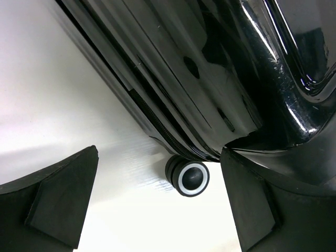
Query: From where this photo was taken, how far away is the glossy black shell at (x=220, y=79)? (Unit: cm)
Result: The depth is 10.6 cm.
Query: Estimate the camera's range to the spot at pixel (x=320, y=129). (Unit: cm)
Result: The spot at pixel (x=320, y=129) sits about 10.4 cm away.
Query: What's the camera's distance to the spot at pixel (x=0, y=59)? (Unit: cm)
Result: 23.1 cm or so.
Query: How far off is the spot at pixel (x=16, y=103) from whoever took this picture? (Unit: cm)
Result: Approximately 23.7 cm.
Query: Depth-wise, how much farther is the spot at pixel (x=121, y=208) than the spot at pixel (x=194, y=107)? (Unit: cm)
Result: 15.3 cm, approximately.
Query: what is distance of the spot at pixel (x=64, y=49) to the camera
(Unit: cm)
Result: That's 25.7 cm.
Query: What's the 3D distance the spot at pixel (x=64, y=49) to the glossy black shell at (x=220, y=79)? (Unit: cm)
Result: Looks like 23.2 cm.
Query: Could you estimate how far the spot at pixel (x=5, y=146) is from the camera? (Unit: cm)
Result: It's roughly 23.4 cm from the lens.
